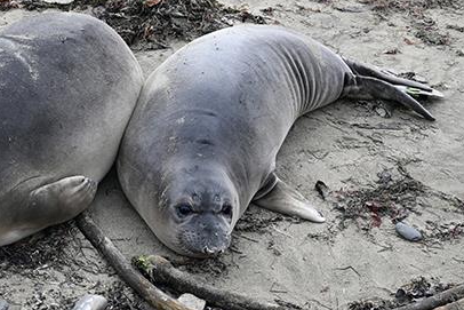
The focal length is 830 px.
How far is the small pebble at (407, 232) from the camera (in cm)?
452.7
